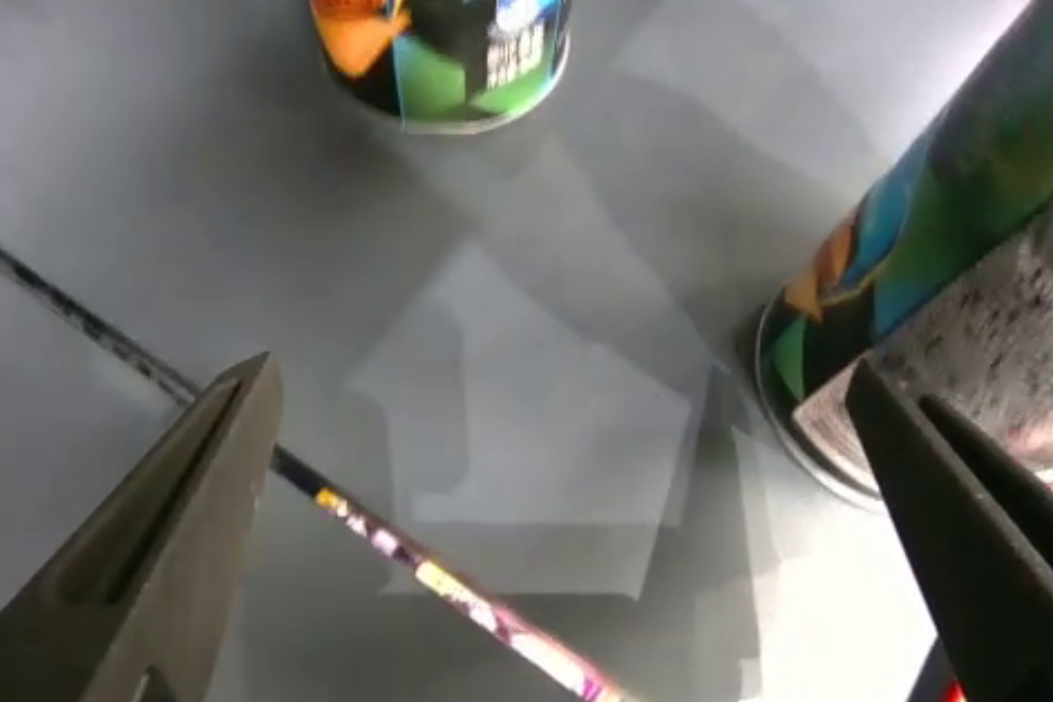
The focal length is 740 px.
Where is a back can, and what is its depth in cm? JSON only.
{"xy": [450, 45], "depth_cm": 16.6}
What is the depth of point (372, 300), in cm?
17.7
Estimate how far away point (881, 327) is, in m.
0.13
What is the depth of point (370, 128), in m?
0.19
